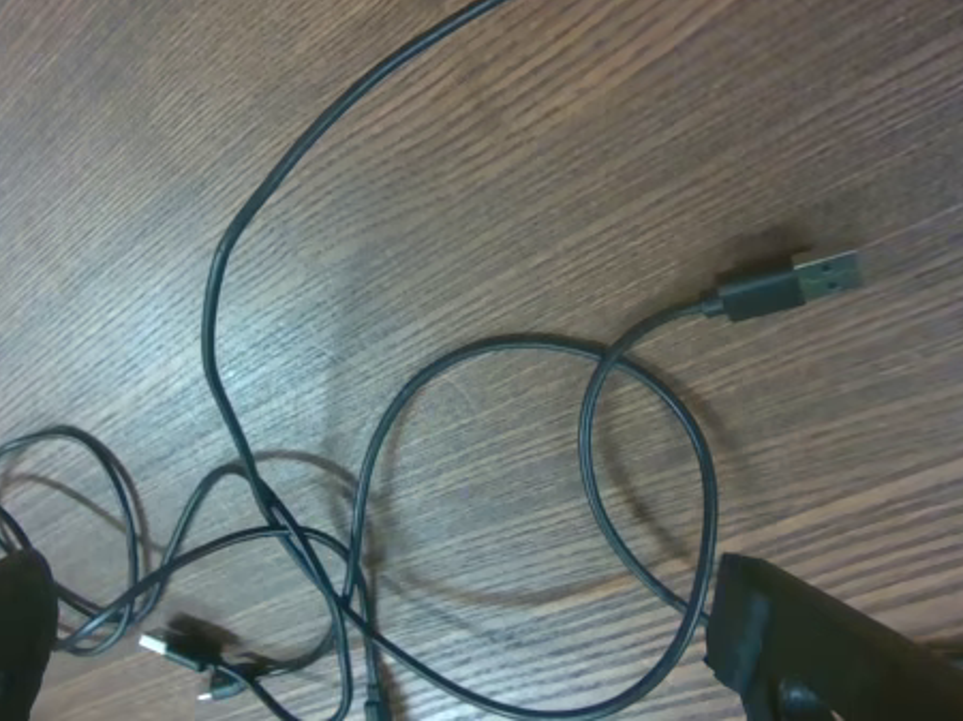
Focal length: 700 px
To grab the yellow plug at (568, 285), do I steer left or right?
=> not in frame
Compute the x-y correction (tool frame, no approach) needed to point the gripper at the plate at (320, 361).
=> no plate in view
The USB plug at (786, 287) is on the left or the right of the end effector?
=> right
